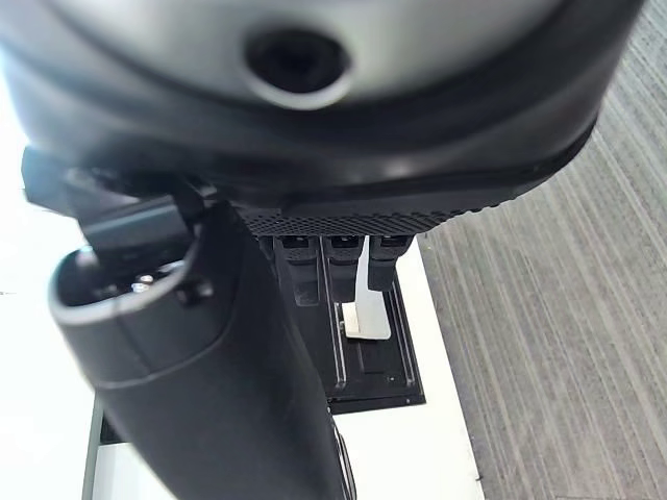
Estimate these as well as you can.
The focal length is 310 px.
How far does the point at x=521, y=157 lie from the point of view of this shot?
Close to 6.1 centimeters.
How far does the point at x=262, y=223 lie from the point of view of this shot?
Close to 9.0 centimeters.
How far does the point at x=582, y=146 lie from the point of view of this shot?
Close to 7.1 centimeters.
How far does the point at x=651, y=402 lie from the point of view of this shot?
Close to 55.1 centimeters.
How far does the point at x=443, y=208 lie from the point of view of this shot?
Close to 7.2 centimeters.
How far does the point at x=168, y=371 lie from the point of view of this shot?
Close to 4.7 centimeters.
